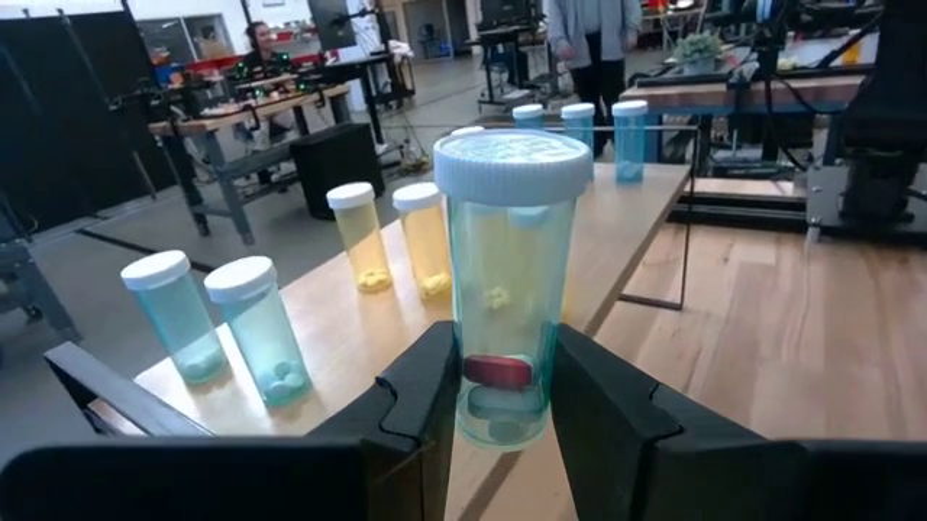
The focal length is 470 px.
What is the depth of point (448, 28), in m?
5.362
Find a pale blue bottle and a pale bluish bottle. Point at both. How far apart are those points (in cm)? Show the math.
Pale blue bottle: at (629, 110), depth ~ 36.5 cm
Pale bluish bottle: at (510, 172), depth ~ 7.1 cm
Gap in the image plane ~ 16.1 cm
Depth gap = 36.5 - 7.1 = 29.4 cm
Straight-line distance = sqrt(gap in the image plane**2 + depth gap**2) = sqrt(16.1**2 + 29.4**2) = 33.5 cm
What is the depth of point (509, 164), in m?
0.070
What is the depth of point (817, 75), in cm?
136.5
